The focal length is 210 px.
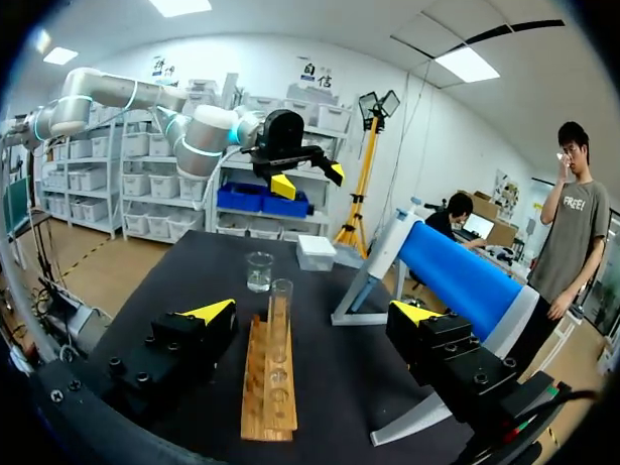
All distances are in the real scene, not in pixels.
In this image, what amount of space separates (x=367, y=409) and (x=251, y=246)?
0.62 meters

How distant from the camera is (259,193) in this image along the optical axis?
6.996 ft

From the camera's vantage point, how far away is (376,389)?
11.02 inches

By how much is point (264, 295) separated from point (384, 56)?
9.479 feet

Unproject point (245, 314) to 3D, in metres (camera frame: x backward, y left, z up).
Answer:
(-0.421, 0.139, -0.176)

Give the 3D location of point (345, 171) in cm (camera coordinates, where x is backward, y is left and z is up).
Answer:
(-242.8, -41.6, 71.6)

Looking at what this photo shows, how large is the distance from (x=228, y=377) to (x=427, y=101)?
3.36m

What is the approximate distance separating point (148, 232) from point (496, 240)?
4.41 m

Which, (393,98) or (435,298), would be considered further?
(435,298)

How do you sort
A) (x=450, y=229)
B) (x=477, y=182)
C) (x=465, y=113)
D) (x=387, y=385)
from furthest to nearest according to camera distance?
(x=477, y=182)
(x=465, y=113)
(x=450, y=229)
(x=387, y=385)

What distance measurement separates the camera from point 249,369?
0.28 m

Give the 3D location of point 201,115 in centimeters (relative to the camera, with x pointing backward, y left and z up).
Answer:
(-37.8, 24.5, 25.9)

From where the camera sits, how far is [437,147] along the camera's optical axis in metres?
2.49

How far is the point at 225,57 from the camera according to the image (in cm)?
173.7

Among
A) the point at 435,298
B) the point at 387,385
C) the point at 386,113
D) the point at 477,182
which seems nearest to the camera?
the point at 387,385

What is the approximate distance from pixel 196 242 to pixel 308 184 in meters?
1.93

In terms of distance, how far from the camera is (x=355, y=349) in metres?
0.37

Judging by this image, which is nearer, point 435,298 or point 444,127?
point 435,298

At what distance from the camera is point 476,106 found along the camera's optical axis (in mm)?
2115

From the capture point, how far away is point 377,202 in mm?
2638

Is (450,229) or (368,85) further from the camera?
(368,85)

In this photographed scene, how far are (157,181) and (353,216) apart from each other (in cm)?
196.3

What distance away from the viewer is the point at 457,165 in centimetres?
262.0
